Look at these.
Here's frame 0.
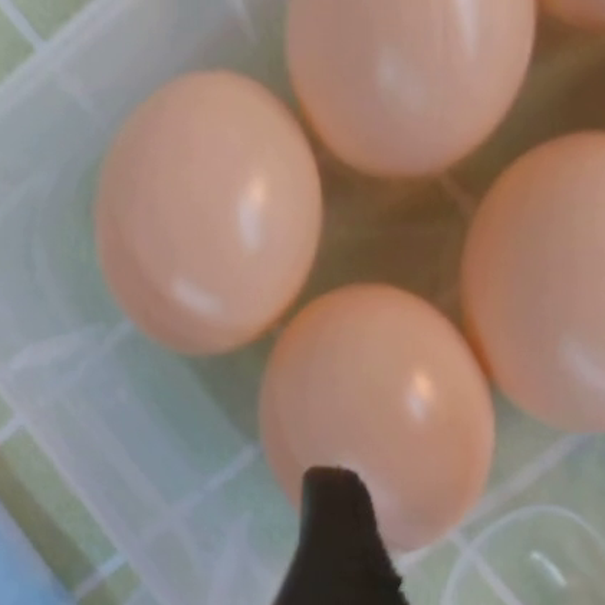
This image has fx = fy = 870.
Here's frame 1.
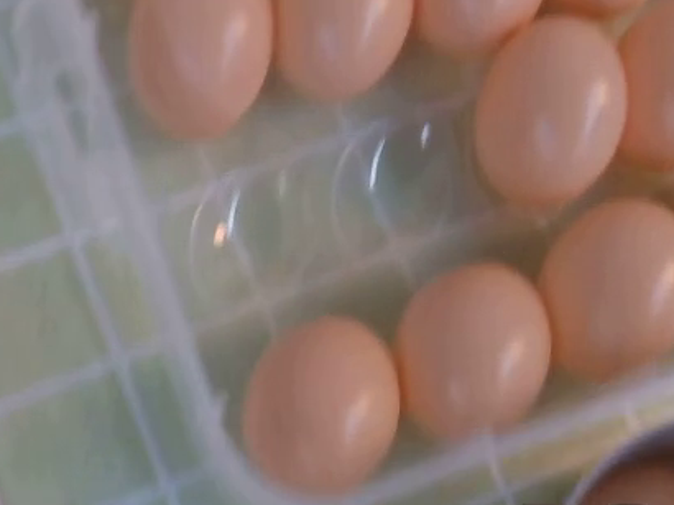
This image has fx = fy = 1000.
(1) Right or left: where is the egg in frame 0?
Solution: left
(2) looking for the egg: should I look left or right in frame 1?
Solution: right
